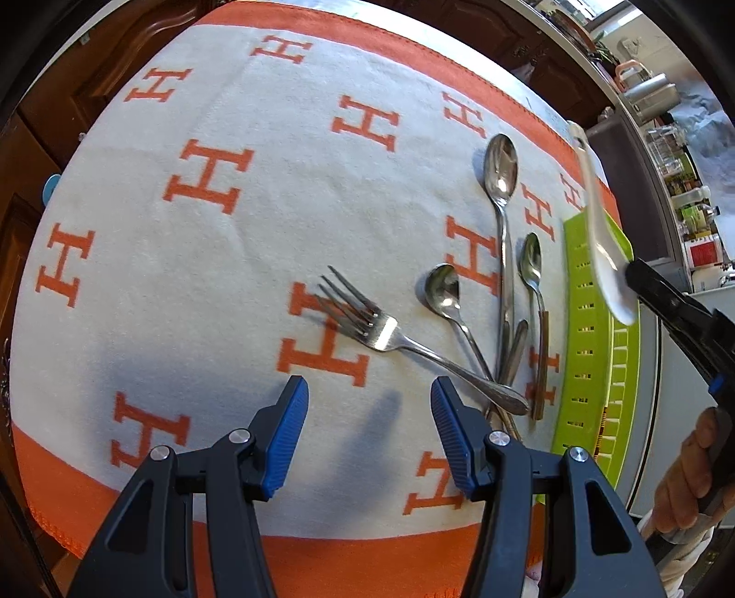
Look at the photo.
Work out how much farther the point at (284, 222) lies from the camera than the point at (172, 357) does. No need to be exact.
3 cm
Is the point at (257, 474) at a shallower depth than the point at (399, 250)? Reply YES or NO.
YES
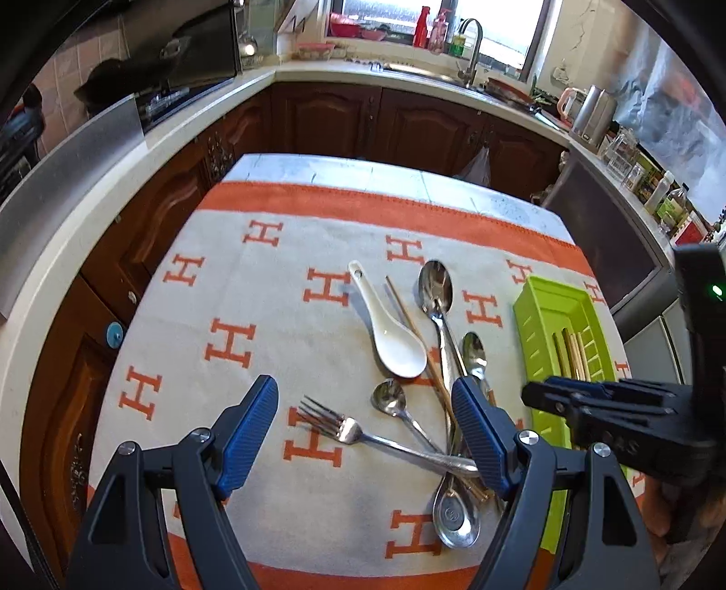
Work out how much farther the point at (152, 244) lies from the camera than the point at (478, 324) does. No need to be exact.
7 cm
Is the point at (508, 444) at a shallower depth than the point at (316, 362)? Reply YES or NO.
YES
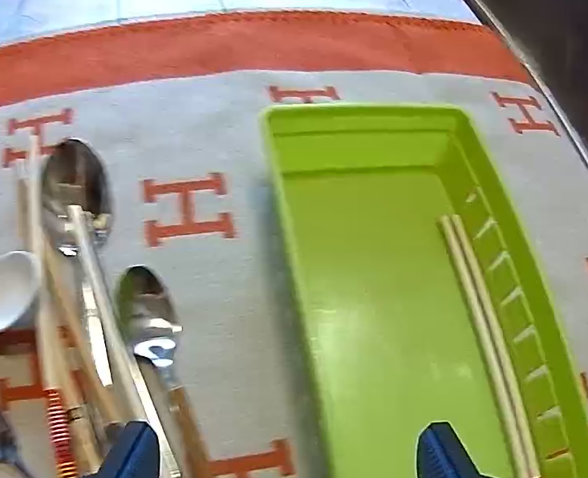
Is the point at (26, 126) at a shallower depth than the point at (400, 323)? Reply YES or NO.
NO
